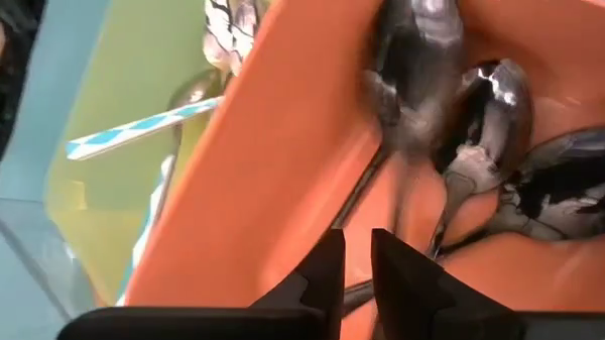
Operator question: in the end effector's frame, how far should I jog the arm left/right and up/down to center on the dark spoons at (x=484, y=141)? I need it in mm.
54 mm to the right / 27 mm up

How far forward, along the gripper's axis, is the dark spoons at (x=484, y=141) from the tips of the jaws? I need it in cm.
approximately 3.3 cm

